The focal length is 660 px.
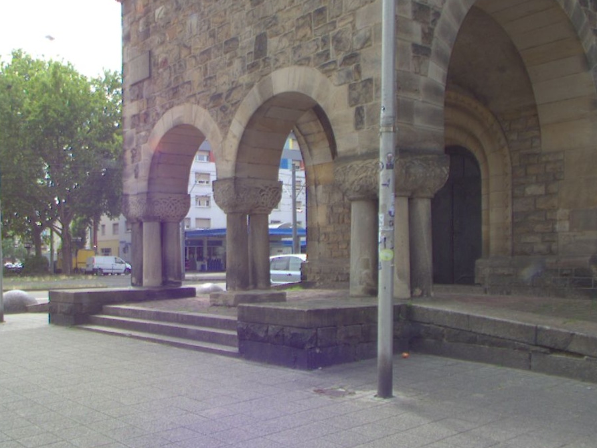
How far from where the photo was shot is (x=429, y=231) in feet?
30.3

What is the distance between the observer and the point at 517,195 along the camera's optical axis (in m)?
13.5

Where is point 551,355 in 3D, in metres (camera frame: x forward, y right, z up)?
(7.25, 2.51, -1.30)

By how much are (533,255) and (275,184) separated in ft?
16.8

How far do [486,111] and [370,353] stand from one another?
24.6 ft

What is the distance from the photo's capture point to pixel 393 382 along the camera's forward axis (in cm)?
621

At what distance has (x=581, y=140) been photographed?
12778 millimetres

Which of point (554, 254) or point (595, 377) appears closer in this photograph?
point (595, 377)

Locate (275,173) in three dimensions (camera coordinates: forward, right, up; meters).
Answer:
(11.60, -0.44, 0.83)

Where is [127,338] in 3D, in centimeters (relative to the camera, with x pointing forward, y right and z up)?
(1011, -271, -175)

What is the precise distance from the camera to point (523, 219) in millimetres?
13409

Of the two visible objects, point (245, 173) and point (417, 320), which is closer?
point (417, 320)

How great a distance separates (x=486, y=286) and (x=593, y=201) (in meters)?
2.40

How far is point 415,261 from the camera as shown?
9175 mm

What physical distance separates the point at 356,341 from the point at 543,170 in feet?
22.5

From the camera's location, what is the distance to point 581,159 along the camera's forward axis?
12.8 metres

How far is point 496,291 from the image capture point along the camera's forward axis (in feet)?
44.7

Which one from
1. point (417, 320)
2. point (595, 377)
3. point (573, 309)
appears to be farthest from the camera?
point (573, 309)

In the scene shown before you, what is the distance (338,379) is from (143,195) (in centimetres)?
730

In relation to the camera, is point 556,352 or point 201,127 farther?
point 201,127

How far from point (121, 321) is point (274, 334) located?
426 cm

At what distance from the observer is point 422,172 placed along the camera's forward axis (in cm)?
894

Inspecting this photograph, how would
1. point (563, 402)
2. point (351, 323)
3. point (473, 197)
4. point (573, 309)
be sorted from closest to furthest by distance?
1. point (563, 402)
2. point (351, 323)
3. point (573, 309)
4. point (473, 197)
